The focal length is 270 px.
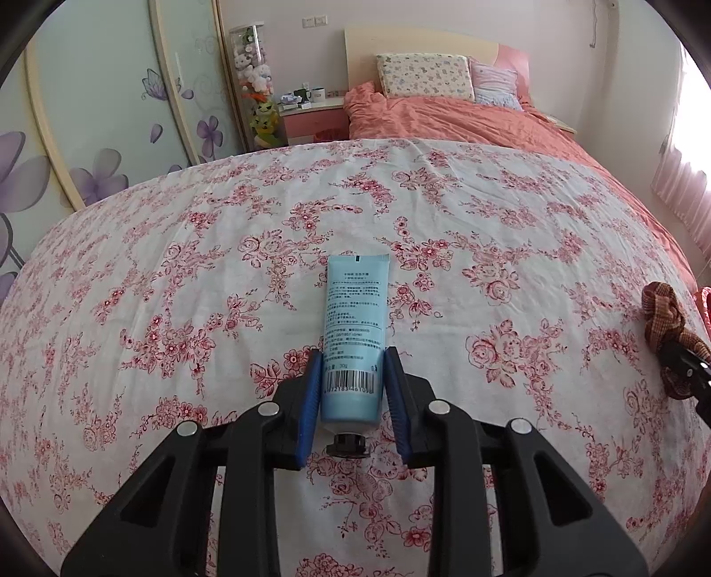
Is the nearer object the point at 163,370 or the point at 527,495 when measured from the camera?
the point at 527,495

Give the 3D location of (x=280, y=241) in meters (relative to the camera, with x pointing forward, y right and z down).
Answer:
(0.192, -0.054, -0.035)

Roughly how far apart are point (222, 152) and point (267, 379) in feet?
6.280

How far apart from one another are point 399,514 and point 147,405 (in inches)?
5.63

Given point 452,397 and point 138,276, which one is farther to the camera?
point 138,276

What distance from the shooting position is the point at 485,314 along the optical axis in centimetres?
14.4

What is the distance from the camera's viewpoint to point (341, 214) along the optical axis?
0.683ft

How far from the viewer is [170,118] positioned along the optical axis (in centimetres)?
93.9

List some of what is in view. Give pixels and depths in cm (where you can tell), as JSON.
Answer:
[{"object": "nightstand", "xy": [311, 116], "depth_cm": 150.8}, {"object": "light blue tube", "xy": [356, 311], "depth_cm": 12.7}, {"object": "scrunchie", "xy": [662, 311]}, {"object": "floral sheet", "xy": [178, 311], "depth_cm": 15.6}]

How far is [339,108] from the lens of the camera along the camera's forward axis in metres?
1.463

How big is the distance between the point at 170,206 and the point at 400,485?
32.9 cm

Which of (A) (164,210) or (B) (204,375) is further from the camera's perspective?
(A) (164,210)

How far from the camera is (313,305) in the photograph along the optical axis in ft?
0.506

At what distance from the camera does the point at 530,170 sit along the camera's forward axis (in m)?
0.263

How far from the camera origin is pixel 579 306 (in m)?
0.140

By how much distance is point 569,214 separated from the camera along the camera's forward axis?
20.6 centimetres

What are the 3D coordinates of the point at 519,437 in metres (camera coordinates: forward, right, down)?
(0.057, 0.045, 0.041)

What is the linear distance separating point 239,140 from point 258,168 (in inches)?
79.73
